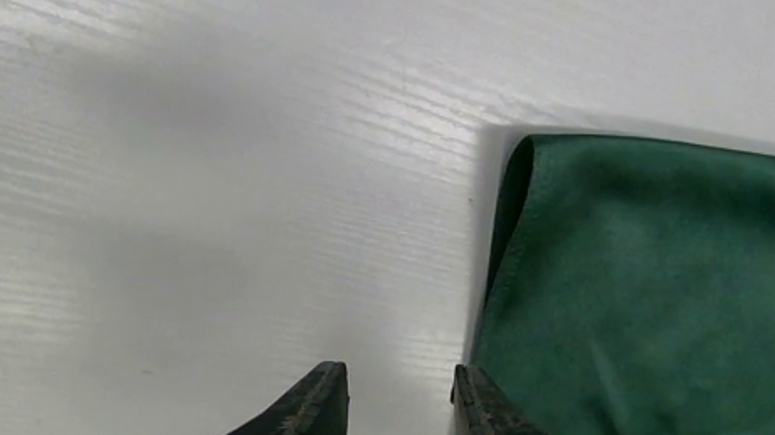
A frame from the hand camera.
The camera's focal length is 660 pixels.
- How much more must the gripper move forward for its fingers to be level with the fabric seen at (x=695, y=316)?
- Only counting the approach direction, the fabric is forward of the fingertip plane by 109mm.
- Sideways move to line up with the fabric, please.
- The lateral offset of the fabric from the gripper fingertips is 134mm right.
